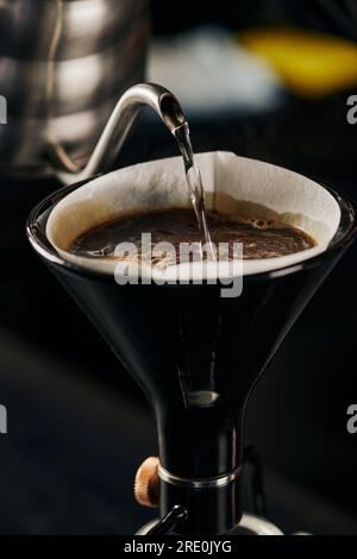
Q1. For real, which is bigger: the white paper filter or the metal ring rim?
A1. the white paper filter

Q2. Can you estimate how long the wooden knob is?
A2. 2.1 cm

